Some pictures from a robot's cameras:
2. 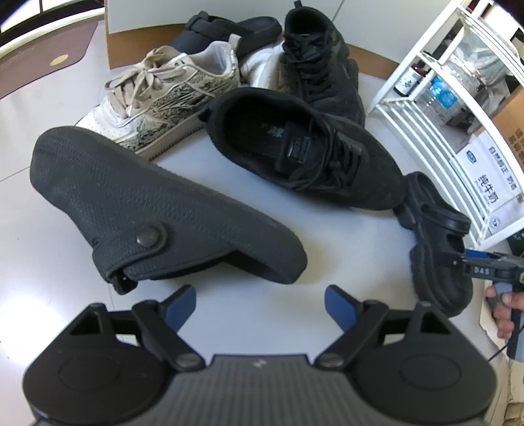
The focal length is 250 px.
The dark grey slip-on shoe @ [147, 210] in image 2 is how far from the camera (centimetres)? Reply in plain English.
Maybe 16.0 centimeters.
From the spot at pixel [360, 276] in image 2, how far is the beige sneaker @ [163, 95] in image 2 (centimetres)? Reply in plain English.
About 35.2 centimeters apart.
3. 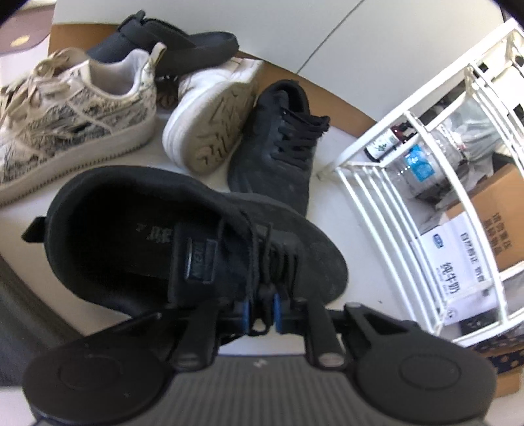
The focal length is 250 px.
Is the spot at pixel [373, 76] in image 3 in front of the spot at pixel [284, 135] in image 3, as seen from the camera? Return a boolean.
false
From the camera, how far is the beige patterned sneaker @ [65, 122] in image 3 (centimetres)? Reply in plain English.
It's roughly 15.3 centimeters from the lens.
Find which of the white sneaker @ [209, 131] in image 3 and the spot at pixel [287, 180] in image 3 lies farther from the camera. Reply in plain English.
Probably the spot at pixel [287, 180] in image 3.
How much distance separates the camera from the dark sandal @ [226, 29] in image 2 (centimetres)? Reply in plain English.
Depth: 27.9 centimeters.
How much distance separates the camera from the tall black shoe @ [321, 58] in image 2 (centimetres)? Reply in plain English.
The tall black shoe @ [321, 58] in image 2 sits about 27.7 centimeters away.
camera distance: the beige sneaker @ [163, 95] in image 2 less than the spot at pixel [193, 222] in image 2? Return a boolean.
false
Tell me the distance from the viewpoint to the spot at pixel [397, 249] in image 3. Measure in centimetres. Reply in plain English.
It's about 42.1 centimeters away.
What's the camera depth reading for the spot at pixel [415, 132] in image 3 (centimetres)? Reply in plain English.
57.3 centimeters, roughly.
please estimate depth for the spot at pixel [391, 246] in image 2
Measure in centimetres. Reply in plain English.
I'd estimate 34.5 centimeters.
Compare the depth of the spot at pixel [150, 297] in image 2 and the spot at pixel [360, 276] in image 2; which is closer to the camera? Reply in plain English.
The spot at pixel [150, 297] in image 2 is nearer the lens.
